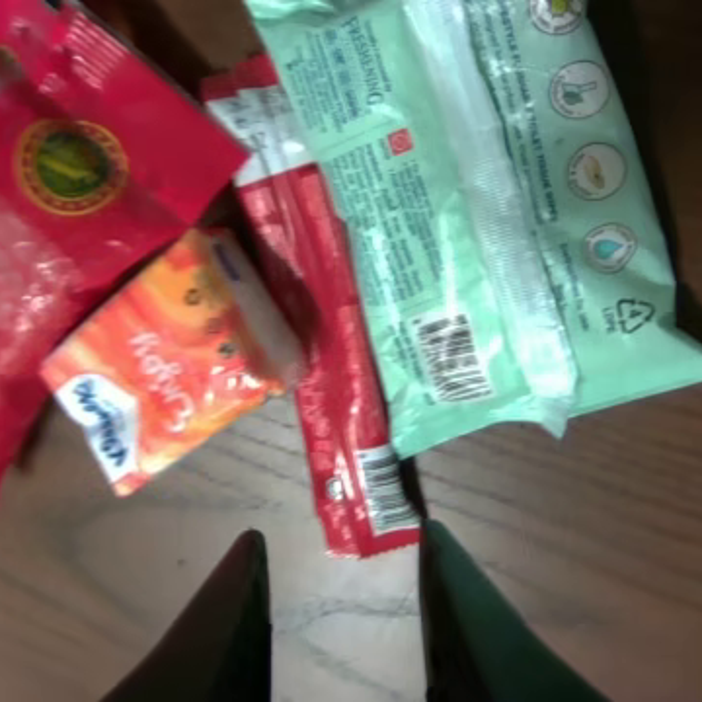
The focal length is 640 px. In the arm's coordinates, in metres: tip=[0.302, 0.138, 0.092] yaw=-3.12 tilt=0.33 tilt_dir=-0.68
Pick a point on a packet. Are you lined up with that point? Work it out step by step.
Packet: at (180, 357)
Spot straight below the gripper: (407, 407)
Error right in the picture ≈ -0.060 m
Error up in the picture ≈ 0.014 m
Picture right, in the arm's axes = (cos(yaw), sin(yaw)) = (cos(-3.12), sin(-3.12)) = (-1.000, -0.022)
Picture up, in the arm's axes = (-sin(yaw), cos(yaw)) = (0.022, -1.000)
Move = error right * picture right + error up * picture up = -0.060 * (-1.000, -0.022) + 0.014 * (0.022, -1.000) = (0.060, -0.013) m
Goal = tip + move = (0.302, 0.138) + (0.060, -0.013) = (0.362, 0.125) m
Distance to move = sqrt(0.060^2 + (-0.013)^2) = 0.061 m
Lined up (within 0.02 m)? 0.061 >= 0.02, so no
